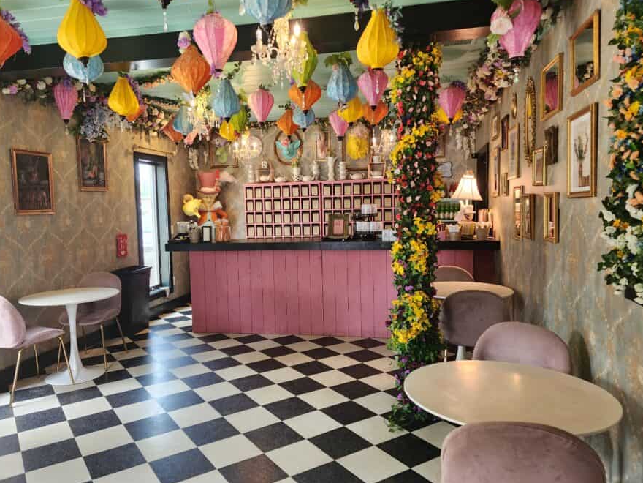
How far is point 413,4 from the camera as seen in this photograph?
3.54 m

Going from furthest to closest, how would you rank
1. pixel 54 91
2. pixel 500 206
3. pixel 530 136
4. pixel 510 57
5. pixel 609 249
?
pixel 500 206, pixel 54 91, pixel 530 136, pixel 510 57, pixel 609 249

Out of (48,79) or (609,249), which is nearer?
(609,249)

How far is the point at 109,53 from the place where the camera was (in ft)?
12.8

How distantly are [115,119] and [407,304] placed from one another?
412cm

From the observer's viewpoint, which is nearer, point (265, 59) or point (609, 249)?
point (609, 249)

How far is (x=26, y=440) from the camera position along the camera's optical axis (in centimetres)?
320

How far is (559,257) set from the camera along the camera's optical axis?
10.0 ft

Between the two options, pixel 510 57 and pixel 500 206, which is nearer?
pixel 510 57

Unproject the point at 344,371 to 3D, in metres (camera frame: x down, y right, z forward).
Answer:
(1.20, 0.21, 4.45)

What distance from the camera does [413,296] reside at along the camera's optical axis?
341 centimetres

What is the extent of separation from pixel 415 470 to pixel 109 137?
5.30 metres

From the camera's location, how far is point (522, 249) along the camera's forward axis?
13.5ft

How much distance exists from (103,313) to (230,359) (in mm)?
1394

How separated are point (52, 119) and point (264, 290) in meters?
2.95

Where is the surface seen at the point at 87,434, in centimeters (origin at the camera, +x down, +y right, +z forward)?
(134, -163, 328)

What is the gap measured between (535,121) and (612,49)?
1.46 m

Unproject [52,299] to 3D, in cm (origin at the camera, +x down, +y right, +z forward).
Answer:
(52, -242, 427)

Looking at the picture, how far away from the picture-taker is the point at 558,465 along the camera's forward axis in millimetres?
1367

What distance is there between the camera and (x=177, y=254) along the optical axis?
7779mm

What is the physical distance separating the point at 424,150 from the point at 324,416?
6.71 ft

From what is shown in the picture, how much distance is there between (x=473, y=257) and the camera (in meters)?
5.59

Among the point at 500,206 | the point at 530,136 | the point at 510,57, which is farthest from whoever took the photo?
the point at 500,206
